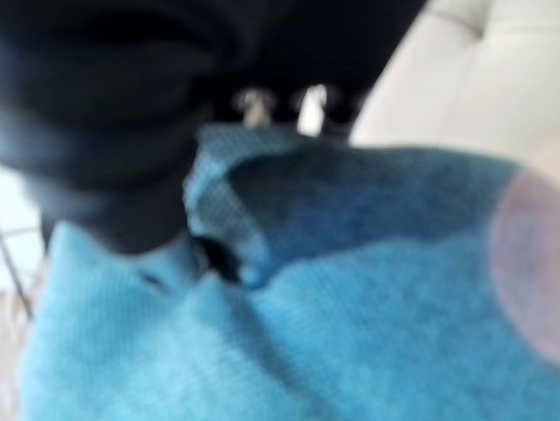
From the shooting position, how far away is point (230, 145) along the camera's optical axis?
3.92 inches

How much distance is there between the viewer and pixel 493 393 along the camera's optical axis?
0.082 metres

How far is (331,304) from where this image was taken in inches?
3.39

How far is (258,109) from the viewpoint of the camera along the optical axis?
0.095 meters

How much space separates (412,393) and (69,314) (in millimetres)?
105

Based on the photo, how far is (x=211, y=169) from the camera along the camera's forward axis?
0.324ft

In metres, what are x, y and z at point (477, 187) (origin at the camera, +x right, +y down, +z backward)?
(0.065, -0.007, -0.101)

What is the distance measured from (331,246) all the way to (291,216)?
0.051ft

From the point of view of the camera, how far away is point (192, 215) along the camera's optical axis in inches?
3.55

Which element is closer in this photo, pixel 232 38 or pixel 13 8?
pixel 13 8

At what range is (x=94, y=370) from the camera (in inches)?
3.19

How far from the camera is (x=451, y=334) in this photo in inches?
3.41

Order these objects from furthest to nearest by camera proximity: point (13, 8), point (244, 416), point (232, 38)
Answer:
1. point (244, 416)
2. point (232, 38)
3. point (13, 8)

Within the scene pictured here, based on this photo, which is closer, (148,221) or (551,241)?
(148,221)

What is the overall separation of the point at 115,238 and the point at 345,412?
0.252ft

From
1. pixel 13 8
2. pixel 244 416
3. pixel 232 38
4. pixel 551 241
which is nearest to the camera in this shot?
pixel 13 8

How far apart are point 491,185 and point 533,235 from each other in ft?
0.069

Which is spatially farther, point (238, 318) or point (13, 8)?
point (238, 318)

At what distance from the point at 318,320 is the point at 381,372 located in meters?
0.022

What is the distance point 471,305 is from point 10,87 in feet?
0.385

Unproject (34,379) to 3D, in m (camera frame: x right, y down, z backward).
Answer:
(-0.075, 0.052, -0.081)

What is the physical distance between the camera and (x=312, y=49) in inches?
2.92

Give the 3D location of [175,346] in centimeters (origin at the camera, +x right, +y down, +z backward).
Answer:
(-3.1, 4.1, -8.3)
